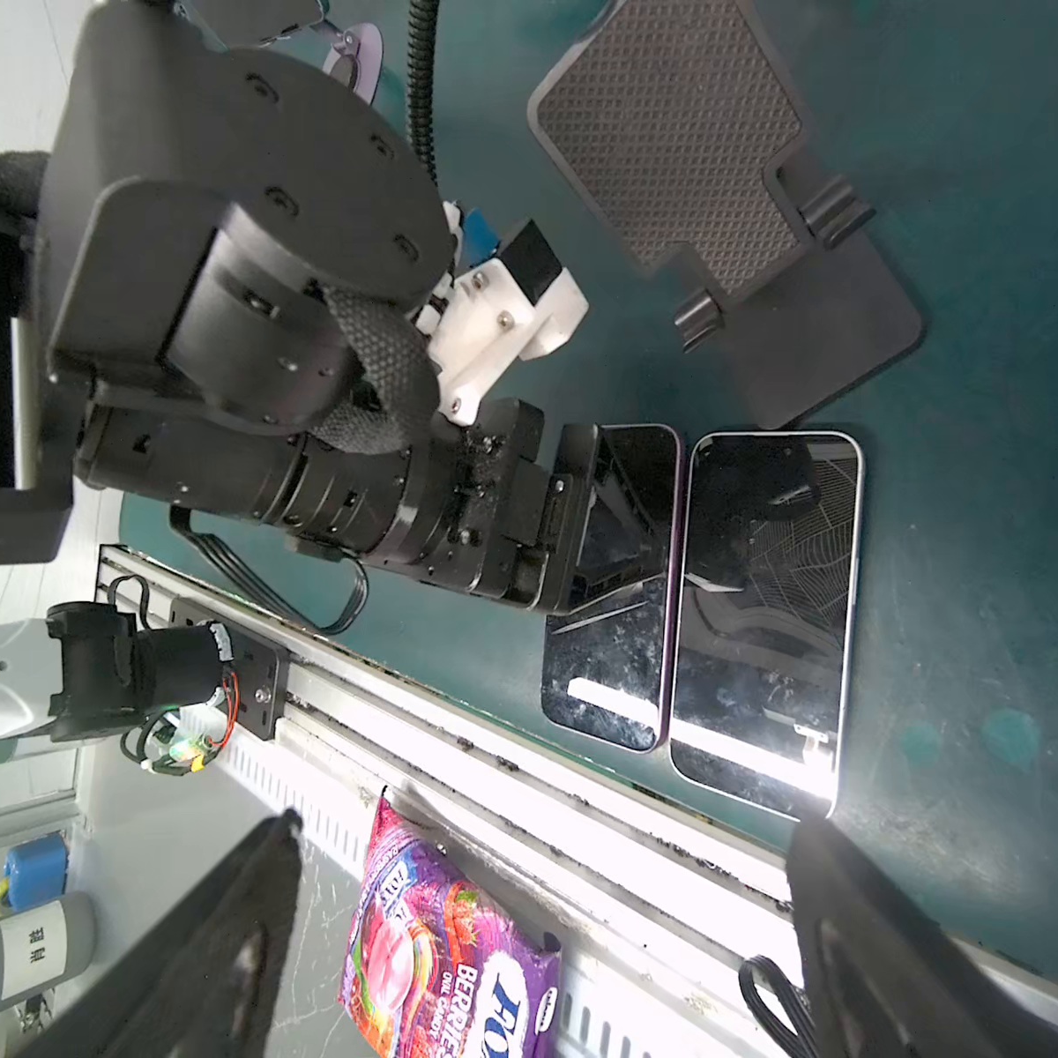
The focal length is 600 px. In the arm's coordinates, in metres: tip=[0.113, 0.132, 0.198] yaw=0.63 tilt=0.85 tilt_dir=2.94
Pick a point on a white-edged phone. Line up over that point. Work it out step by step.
White-edged phone: pixel (764, 622)
Going straight down, the gripper lands at: (816, 686)
Offset right in the image ≈ -0.019 m
Offset up in the image ≈ 0.024 m
Image right, in the arm's axes = (cos(yaw), sin(yaw)) = (cos(0.63), sin(0.63)) = (0.808, 0.589)
Image up, in the arm's axes = (-sin(yaw), cos(yaw)) = (-0.589, 0.808)
Move = offset right · image right + offset up · image up = -0.019 · (0.808, 0.589) + 0.024 · (-0.589, 0.808) = (-0.029, 0.008) m
Goal = tip + move = (0.113, 0.132) + (-0.029, 0.008) = (0.084, 0.140) m
Distance to move = √((-0.029)² + 0.008²) = 0.030 m
Lined up before moving (within 0.02 m)? 0.030 ≥ 0.02, so no
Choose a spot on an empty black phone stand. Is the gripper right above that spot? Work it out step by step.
Empty black phone stand: pixel (720, 210)
Going straight down, the gripper lands at: (816, 686)
Offset right in the image ≈ -0.004 m
Offset up in the image ≈ 0.155 m
Image right, in the arm's axes = (cos(yaw), sin(yaw)) = (cos(0.63), sin(0.63)) = (0.808, 0.589)
Image up, in the arm's axes = (-sin(yaw), cos(yaw)) = (-0.589, 0.808)
Move = offset right · image right + offset up · image up = -0.004 · (0.808, 0.589) + 0.155 · (-0.589, 0.808) = (-0.095, 0.123) m
Goal = tip + move = (0.113, 0.132) + (-0.095, 0.123) = (0.018, 0.255) m
Distance to move = √((-0.095)² + 0.123²) = 0.155 m
Lined up (within 0.02 m)? 0.155 ≥ 0.02, so no
